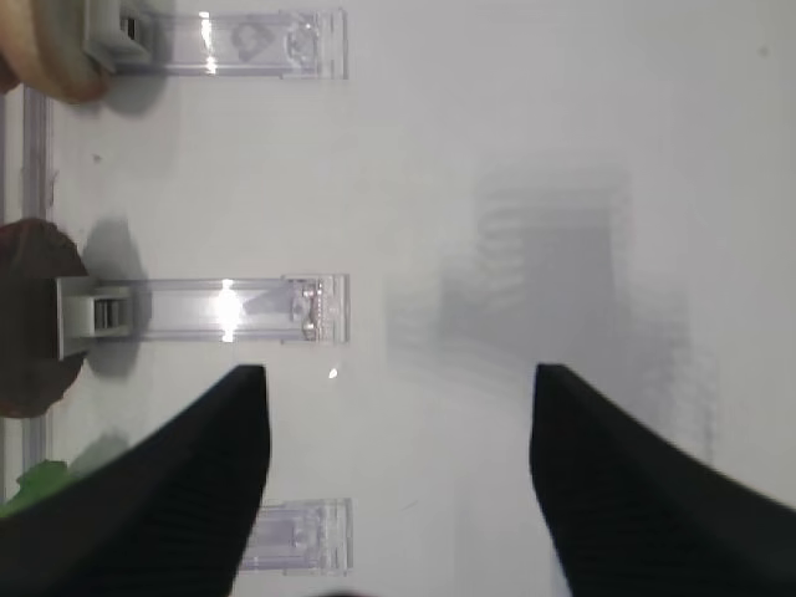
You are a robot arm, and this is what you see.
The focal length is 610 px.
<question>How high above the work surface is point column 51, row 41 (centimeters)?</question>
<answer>7.4 cm</answer>
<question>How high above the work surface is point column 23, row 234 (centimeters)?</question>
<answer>6.7 cm</answer>
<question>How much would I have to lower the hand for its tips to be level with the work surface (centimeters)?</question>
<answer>22.2 cm</answer>
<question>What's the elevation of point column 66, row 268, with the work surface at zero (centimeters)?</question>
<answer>3.8 cm</answer>
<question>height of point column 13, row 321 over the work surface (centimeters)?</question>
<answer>7.7 cm</answer>
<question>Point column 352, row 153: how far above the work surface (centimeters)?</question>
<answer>0.0 cm</answer>
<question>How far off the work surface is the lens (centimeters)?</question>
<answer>34.4 cm</answer>
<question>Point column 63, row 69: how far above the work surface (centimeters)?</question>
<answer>6.2 cm</answer>
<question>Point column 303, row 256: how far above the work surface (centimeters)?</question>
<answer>0.0 cm</answer>
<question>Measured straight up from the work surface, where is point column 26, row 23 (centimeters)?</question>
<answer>8.8 cm</answer>
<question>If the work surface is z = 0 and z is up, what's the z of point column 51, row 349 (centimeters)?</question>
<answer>4.9 cm</answer>
